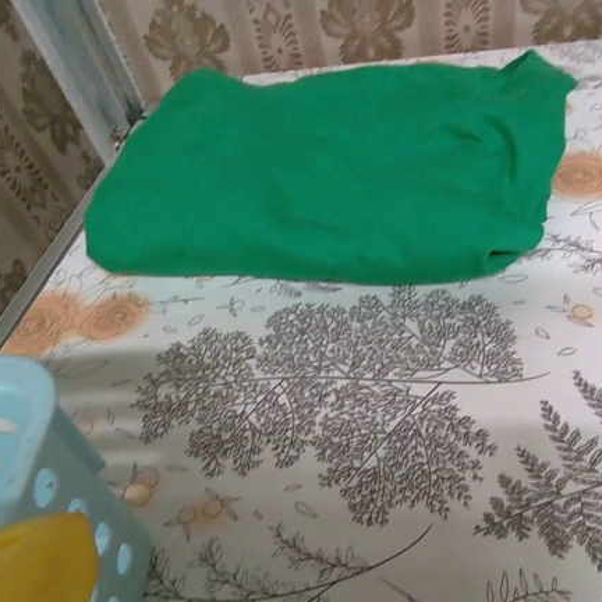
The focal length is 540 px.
the green t-shirt near (336, 174) camera distance: 24.2 cm
the green t-shirt near (336, 174) real-world length: 21.1 cm
